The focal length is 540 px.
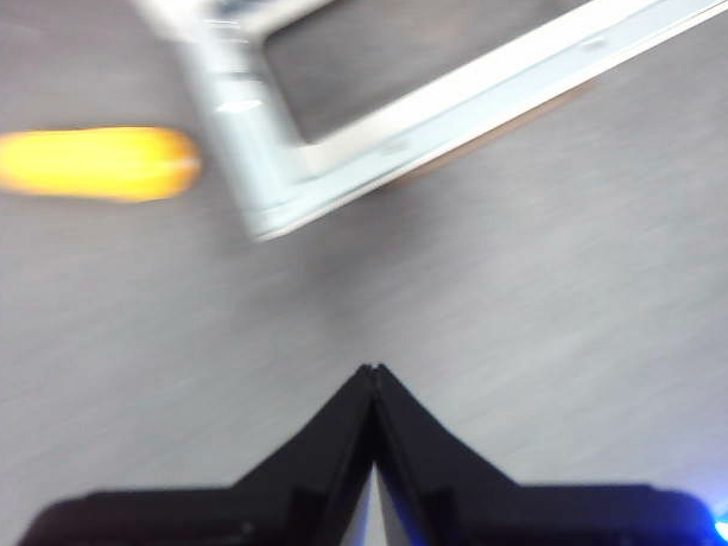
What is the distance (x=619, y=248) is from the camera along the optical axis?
1.060 ft

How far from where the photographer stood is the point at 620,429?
0.301 meters

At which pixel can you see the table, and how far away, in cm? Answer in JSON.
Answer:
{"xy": [554, 261], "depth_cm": 32.6}

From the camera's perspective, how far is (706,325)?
0.308 meters

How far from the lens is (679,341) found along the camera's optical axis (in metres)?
0.308

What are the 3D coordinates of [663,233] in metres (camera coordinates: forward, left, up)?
(0.322, -0.179, 0.024)

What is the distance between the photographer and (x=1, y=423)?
1.124ft

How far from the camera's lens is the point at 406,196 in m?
0.347

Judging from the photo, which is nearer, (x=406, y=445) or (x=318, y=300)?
(x=406, y=445)

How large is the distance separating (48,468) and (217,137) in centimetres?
23.5

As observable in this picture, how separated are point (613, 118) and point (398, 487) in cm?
32.4

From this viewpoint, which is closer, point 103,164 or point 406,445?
point 406,445

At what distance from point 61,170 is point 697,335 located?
393 mm

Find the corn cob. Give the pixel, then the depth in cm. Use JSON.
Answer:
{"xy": [90, 164], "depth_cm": 33.3}

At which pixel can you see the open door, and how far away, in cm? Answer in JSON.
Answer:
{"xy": [341, 166], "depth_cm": 31.6}

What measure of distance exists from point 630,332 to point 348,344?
16.5 cm

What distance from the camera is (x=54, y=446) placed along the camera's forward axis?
1.100 feet

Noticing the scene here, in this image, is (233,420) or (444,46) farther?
(444,46)

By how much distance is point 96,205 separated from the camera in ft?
1.213

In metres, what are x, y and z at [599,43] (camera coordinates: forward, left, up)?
(0.312, -0.136, 0.133)
